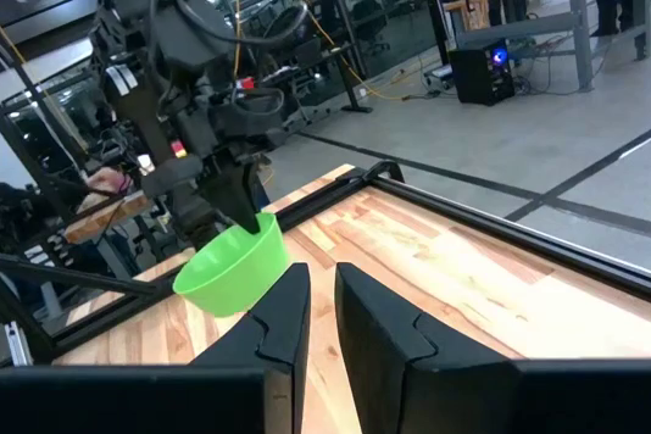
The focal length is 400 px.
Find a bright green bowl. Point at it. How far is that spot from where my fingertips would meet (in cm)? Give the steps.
Where the fingertips would meet: pixel (330, 284), depth ≈ 10.9 cm
Bright green bowl: pixel (232, 272), depth ≈ 32.6 cm
Forward = object depth - fingertip depth = 32.6 - 10.9 = 21.7 cm
Right of the fingertips ≈ -5.9 cm
Down from the fingertips ≈ 2.7 cm
Straight-line distance = √(forward² + right² + down²) = √(21.7² + (-5.9)² + 2.7²) = 22.6 cm
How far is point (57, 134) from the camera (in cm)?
350.3
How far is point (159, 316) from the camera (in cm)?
73.6
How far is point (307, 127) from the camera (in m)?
4.932
